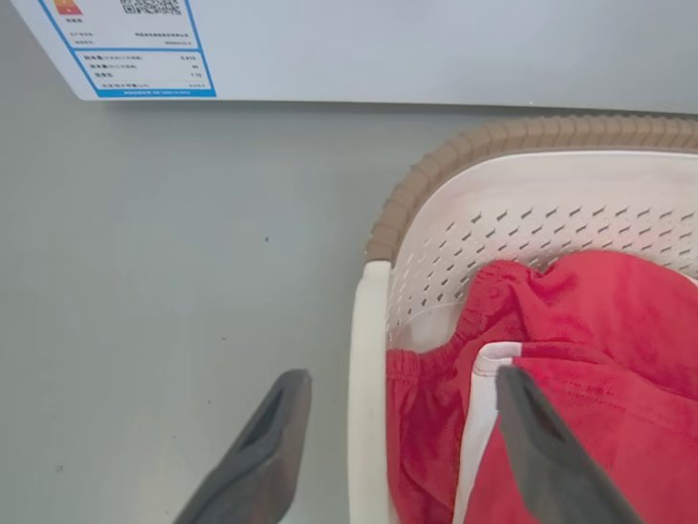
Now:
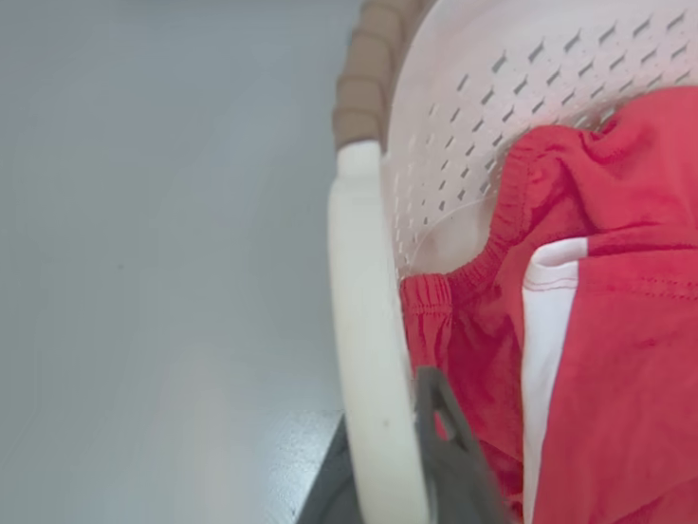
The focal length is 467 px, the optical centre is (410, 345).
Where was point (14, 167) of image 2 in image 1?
[106, 212]
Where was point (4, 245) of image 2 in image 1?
[81, 268]
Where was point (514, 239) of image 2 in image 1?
[472, 335]
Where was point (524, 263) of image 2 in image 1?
[475, 354]
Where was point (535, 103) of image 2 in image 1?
[500, 245]
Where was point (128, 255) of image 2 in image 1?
[176, 295]
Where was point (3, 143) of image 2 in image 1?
[101, 193]
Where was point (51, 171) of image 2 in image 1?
[134, 221]
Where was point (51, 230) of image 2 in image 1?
[122, 264]
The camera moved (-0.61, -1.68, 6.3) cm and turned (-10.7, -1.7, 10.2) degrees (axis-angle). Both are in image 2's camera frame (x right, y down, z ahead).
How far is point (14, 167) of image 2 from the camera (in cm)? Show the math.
In image 1: (106, 212)
Lens distortion: too large to triangulate
Depth by eye ≈ 24.9 cm
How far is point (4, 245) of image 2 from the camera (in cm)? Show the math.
In image 1: (81, 268)
Lens distortion: too large to triangulate
Depth by eye ≈ 24.5 cm
